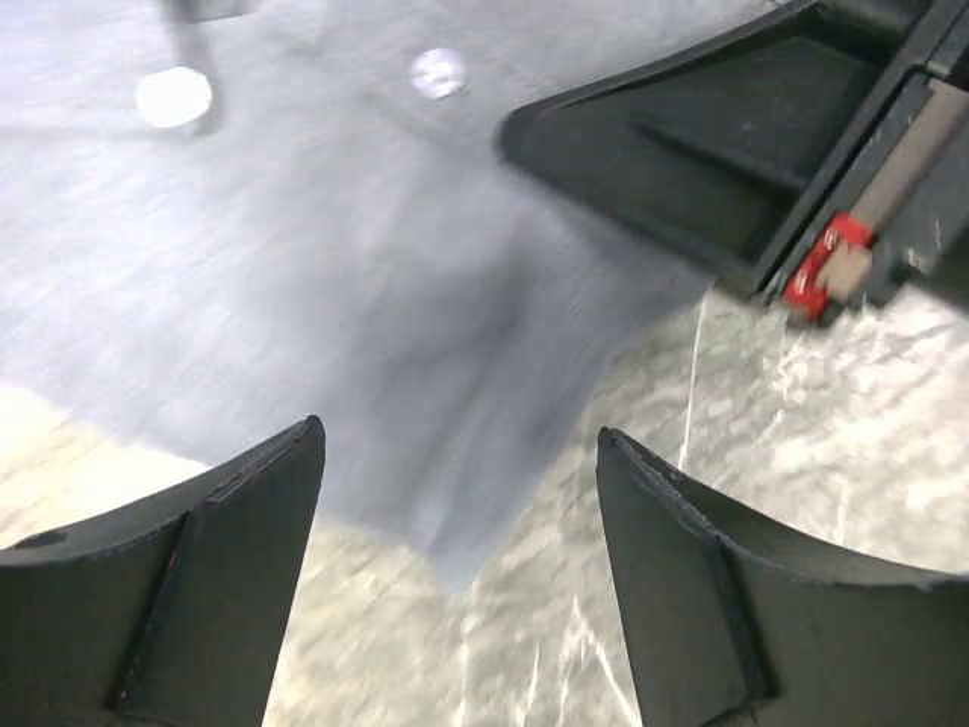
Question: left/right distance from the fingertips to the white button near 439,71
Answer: 0.8 centimeters left.

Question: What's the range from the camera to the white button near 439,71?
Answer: 17.6 centimeters.

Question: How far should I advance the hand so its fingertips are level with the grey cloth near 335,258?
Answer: 6.3 centimeters.

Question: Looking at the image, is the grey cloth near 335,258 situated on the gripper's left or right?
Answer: Left.

